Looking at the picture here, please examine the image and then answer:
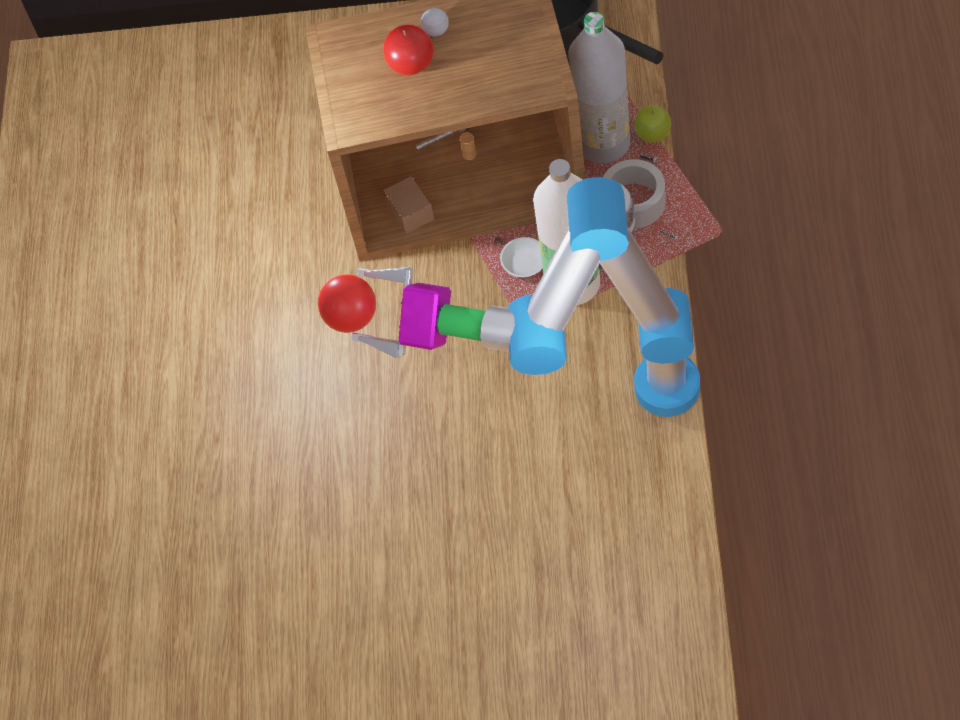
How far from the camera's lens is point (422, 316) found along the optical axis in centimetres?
257.5

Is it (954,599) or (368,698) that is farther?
(954,599)

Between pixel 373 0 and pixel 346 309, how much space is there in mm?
1119

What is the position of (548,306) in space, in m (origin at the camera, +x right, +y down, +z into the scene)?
(0.091, -0.071, 2.501)

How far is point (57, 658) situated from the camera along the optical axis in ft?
9.07

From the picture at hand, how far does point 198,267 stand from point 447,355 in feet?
1.50

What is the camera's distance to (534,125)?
3139 mm

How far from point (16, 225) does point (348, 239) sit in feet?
1.88

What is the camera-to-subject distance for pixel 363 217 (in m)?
3.08

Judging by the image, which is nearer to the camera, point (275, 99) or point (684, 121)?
point (275, 99)

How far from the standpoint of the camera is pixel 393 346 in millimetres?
2615

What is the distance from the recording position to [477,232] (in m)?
3.05

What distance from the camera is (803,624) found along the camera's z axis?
11.058ft

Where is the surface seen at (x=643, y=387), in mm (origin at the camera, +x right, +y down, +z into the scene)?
(248, 42, 2850)

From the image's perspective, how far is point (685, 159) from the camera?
390.6cm

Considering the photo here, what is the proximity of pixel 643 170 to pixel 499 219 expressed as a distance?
0.807 feet

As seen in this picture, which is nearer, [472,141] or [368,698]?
[368,698]

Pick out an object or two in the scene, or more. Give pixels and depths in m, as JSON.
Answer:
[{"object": "bowl", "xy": [522, 257], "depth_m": 3.025}]
